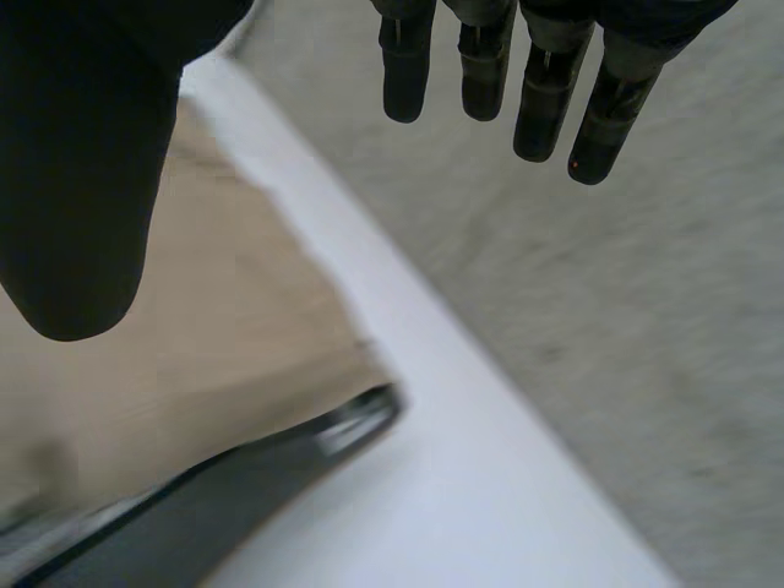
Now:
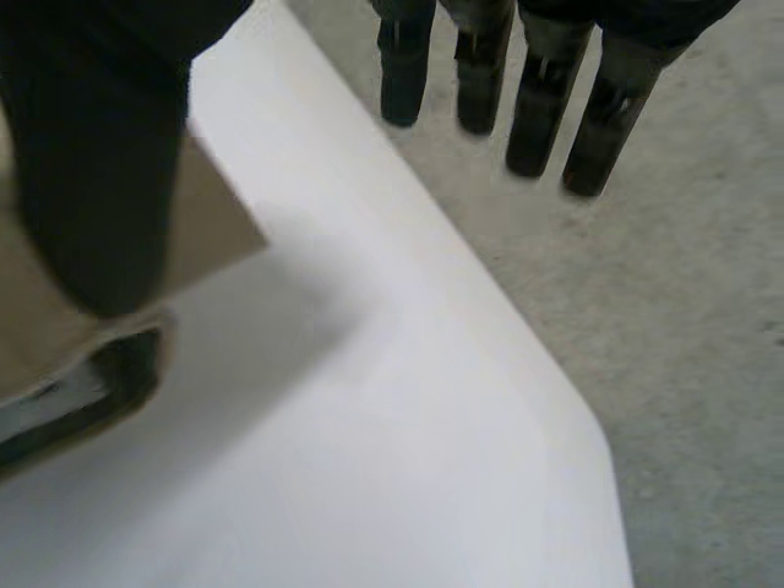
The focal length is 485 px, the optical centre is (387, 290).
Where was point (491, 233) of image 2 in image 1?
[618, 477]
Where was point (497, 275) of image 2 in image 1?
[630, 520]
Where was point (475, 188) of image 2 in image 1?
[597, 432]
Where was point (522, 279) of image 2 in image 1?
[658, 528]
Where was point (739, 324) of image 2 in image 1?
out of view
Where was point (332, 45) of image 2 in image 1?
[459, 310]
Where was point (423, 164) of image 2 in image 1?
[543, 409]
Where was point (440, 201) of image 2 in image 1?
[563, 443]
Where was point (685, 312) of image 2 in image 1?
out of view
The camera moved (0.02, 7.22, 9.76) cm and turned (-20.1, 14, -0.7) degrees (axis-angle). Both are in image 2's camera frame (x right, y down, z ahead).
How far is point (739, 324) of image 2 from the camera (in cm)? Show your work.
Same point in image 1: out of view, so can't triangulate
Estimated depth ≈ 51.0 cm
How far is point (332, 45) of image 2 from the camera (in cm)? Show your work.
Same point in image 1: (459, 310)
Lens distortion: small
With the camera's turn undone = (459, 310) rotated by (20.1, -14, 0.7) degrees = (340, 135)
Parallax in y = 135 − 45 = 90 px
Pixels from centre = 135 − 290 = -155 px
Depth = (focal length × move down − pixels from centre × move ahead) / parallax = (485 × 7.22 − (-155) × 9.76) / 90 = (3501.7 − (-1512.8)) / 90 = 5014.5 / 90 = 55.7 cm
